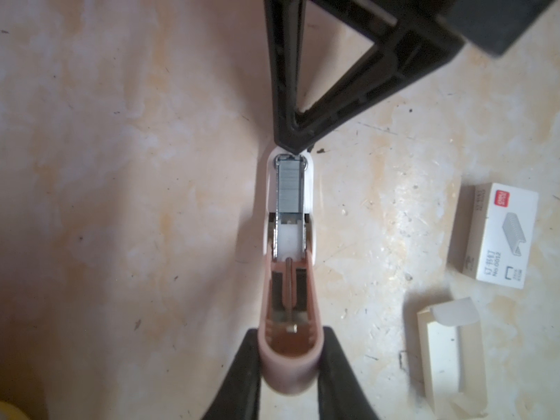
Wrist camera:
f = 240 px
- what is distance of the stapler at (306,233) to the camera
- I'd say 5.0in.
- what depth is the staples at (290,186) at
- About 5.0in from the camera.
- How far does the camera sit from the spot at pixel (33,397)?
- 5.7in from the camera.
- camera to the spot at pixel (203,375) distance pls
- Looks like 5.8in.
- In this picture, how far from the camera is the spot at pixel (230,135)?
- Approximately 5.7in.
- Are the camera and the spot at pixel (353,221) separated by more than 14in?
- No.
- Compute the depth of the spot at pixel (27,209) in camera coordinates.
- Roughly 5.6in from the viewpoint.
